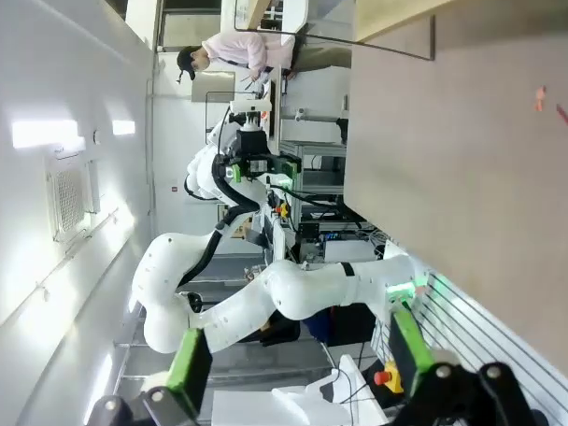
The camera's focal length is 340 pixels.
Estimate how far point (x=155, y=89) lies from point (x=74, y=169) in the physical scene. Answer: 3.02 m
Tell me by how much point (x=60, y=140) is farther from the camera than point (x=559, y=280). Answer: 2.05 m
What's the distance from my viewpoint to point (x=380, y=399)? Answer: 0.89 m
